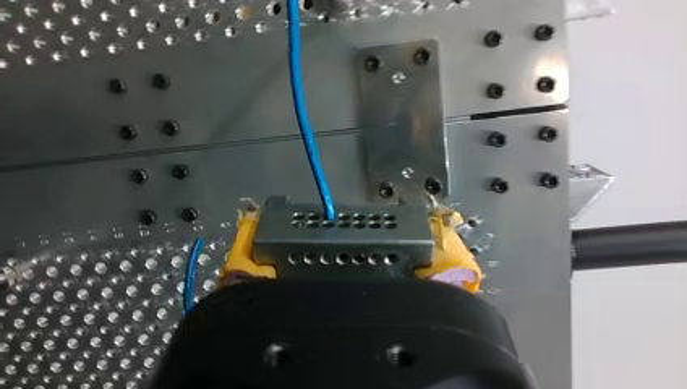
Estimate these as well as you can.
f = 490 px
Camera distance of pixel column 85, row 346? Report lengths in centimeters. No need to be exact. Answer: The camera is 39 centimeters from pixel column 85, row 346.
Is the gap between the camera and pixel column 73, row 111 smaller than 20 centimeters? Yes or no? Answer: no
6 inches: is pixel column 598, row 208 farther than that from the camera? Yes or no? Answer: yes
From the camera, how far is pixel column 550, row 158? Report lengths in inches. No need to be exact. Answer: I'd say 13 inches.
